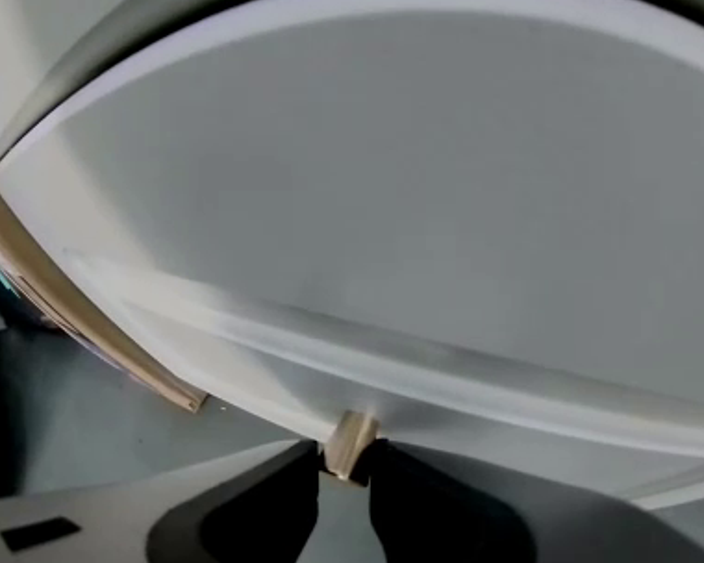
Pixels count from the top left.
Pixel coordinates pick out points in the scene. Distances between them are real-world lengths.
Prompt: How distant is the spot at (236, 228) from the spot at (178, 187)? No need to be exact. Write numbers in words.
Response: two centimetres

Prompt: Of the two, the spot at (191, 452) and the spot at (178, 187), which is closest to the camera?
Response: the spot at (178, 187)

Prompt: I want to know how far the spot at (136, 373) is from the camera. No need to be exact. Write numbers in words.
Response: twenty-one centimetres

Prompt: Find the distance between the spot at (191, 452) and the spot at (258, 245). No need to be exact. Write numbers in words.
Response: thirty-one centimetres

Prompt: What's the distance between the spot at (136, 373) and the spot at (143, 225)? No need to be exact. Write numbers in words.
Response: twenty-one centimetres

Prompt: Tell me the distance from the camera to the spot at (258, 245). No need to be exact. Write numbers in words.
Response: seven centimetres

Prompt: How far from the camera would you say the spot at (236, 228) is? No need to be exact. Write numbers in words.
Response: seven centimetres

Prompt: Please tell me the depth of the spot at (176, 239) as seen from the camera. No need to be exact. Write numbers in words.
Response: eight centimetres

